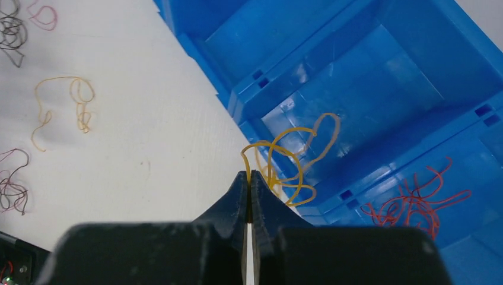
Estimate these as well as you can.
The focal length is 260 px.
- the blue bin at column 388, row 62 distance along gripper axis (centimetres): 20.8
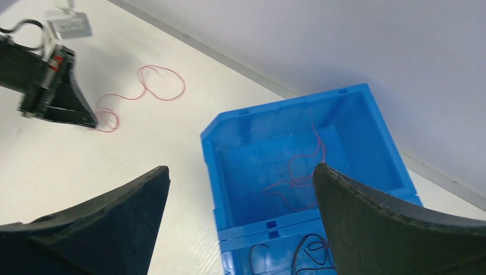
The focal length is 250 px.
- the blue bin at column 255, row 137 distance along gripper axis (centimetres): 17.0
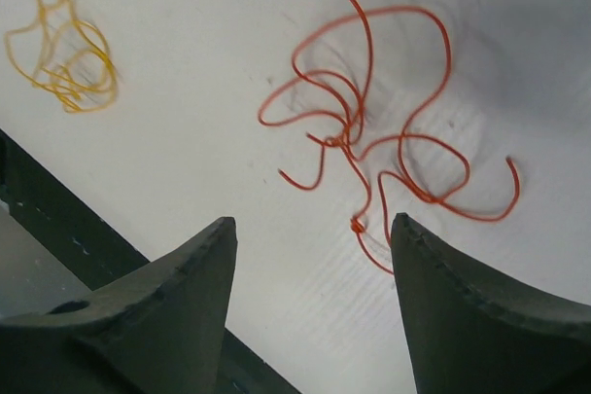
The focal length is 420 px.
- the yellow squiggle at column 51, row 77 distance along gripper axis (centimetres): 18.8
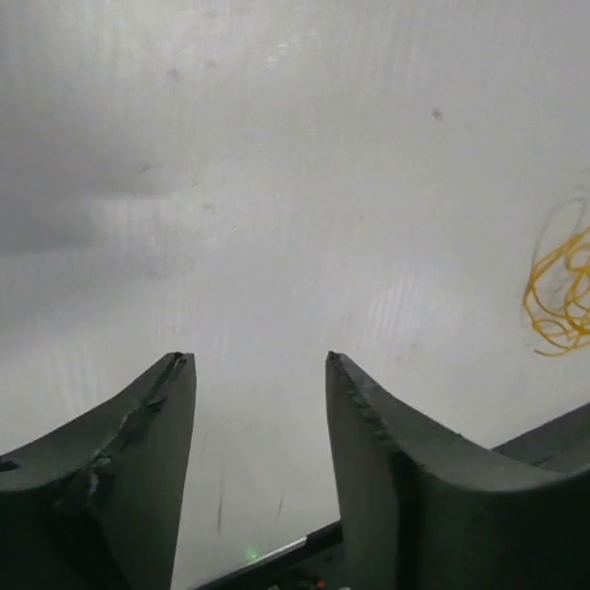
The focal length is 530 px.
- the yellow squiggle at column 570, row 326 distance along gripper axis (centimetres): 15.7
